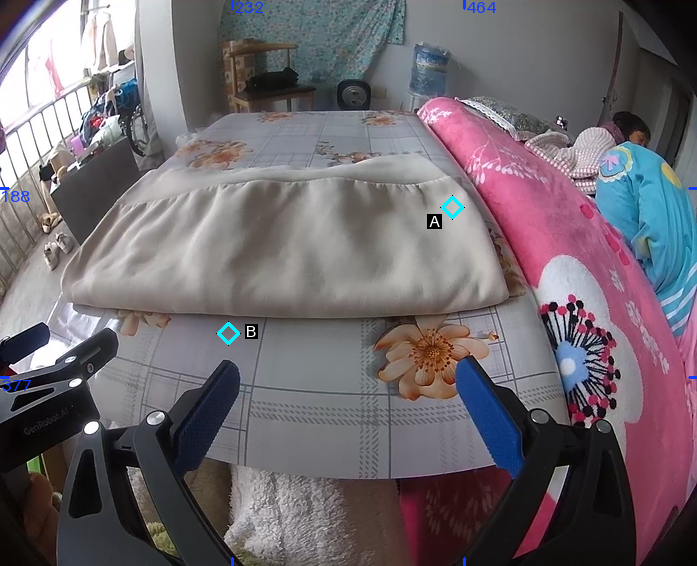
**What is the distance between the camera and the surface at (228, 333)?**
It's roughly 8.1 inches from the lens.

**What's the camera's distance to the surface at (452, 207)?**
It's roughly 10.6 inches from the lens.

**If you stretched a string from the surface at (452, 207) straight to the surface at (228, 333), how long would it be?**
Roughly 10.2 inches in a straight line.

